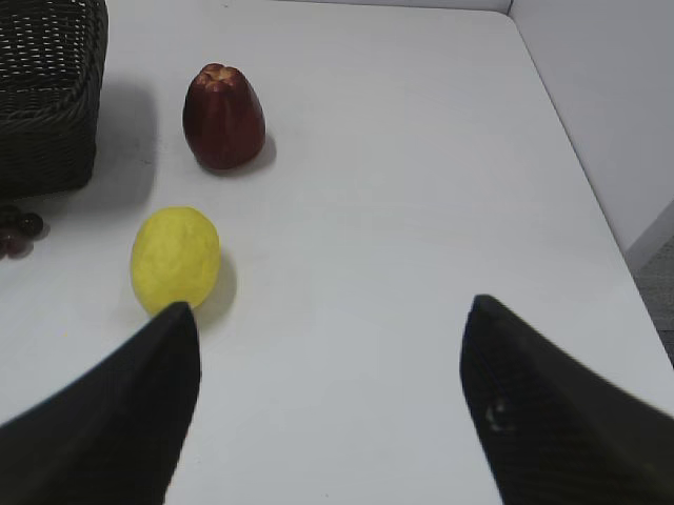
1. How wide is the apple, for grasping purposes? (in mm) No need to be exact.
About 67 millimeters.
2. From the apple at <223, 118>, how far is the basket at <53, 39>? (in mm) No need to be exact.
About 181 millimeters.
